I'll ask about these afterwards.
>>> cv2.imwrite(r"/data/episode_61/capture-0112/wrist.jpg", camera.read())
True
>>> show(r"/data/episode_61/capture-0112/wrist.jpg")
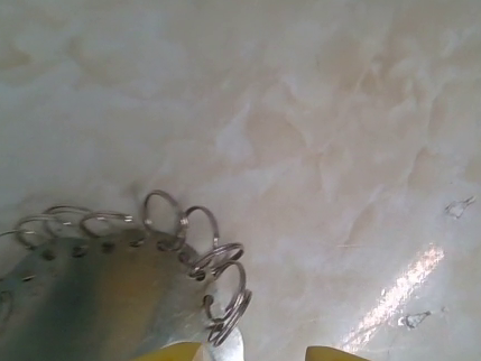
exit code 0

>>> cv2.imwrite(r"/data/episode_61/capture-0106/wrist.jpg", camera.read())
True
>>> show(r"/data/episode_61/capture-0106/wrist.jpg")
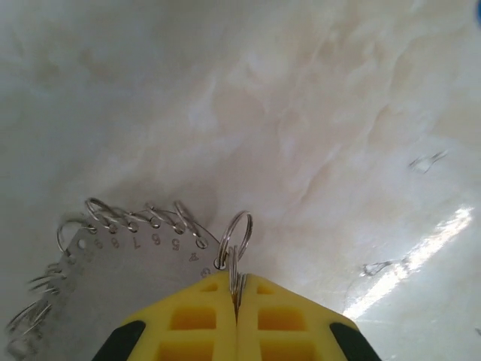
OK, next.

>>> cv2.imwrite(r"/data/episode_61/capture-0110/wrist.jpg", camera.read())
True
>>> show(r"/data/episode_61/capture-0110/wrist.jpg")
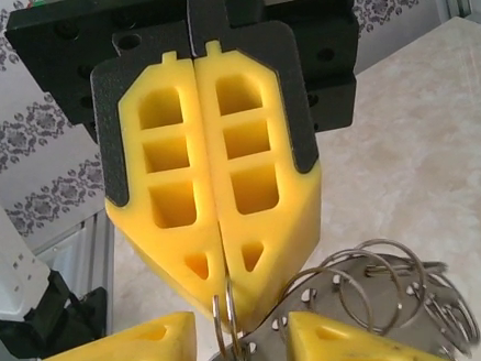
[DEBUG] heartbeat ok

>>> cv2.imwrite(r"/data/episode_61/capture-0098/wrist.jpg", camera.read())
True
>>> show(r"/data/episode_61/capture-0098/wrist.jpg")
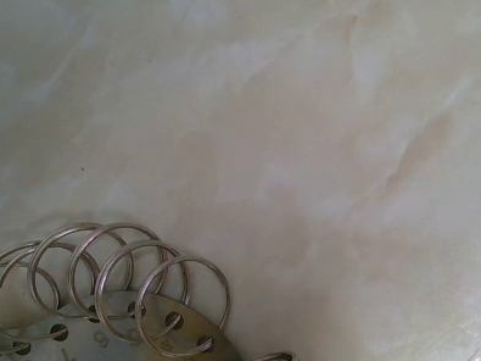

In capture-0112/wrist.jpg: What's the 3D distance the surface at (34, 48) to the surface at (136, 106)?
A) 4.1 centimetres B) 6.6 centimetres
A

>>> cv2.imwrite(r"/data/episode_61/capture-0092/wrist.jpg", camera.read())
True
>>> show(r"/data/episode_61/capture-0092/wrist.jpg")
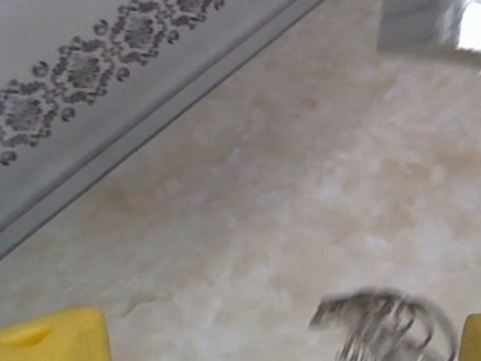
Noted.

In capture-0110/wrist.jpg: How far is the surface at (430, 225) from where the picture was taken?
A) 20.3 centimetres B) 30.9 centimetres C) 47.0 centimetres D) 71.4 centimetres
C

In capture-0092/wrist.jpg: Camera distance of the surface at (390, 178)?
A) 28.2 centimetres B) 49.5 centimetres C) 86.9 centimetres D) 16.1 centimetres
B

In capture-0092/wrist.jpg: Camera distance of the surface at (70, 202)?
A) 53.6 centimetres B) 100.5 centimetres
A

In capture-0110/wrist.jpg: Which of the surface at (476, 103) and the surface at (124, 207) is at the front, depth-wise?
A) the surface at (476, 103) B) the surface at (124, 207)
B

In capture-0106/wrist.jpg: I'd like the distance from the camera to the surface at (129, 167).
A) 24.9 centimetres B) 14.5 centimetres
B

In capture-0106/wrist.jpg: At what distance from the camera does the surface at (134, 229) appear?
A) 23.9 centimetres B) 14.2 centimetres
B

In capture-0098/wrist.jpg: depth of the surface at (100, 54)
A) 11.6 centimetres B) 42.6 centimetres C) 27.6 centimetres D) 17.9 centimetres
A

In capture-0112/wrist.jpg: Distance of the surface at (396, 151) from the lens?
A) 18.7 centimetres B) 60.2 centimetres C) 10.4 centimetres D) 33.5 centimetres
A

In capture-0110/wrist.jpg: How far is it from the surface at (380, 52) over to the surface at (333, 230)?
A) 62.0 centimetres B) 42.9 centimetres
B

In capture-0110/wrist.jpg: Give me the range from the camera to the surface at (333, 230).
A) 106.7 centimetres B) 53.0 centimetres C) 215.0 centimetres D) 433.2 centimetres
B

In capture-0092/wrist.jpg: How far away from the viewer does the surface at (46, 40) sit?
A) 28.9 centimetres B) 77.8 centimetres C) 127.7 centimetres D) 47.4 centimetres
D

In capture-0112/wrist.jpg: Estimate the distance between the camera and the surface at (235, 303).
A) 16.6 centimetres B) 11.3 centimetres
A

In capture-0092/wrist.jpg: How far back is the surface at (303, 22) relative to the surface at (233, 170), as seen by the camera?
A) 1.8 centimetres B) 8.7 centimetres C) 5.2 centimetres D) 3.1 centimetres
B

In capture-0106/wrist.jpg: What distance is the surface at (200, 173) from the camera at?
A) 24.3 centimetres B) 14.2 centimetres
B

